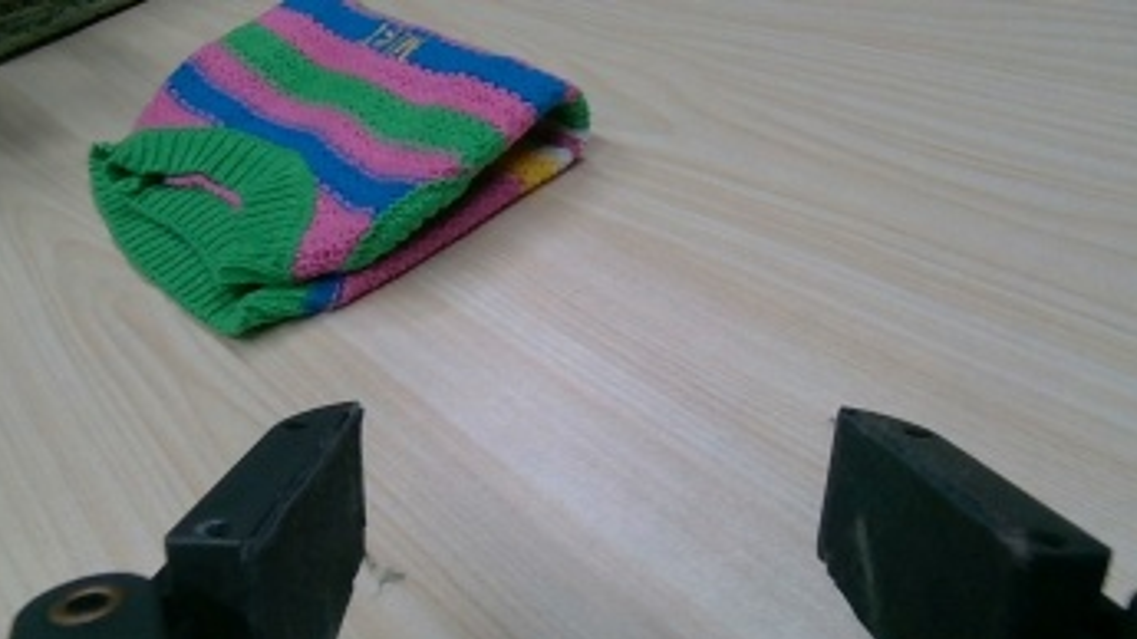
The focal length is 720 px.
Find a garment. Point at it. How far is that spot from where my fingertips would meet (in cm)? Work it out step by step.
Where the fingertips would meet: at (579, 436), depth ≈ 11.2 cm
Garment: at (341, 136), depth ≈ 23.9 cm
Ahead = object depth - fingertip depth = 23.9 - 11.2 = 12.7 cm
Right of the fingertips ≈ -7.0 cm
Down from the fingertips ≈ -9.3 cm
Straight-line distance = √(ahead² + right² + down²) = √(12.7² + (-7.0)² + (-9.3)²) = 17.2 cm
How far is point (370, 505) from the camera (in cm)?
16.6
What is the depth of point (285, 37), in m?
0.285
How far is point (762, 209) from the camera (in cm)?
20.9
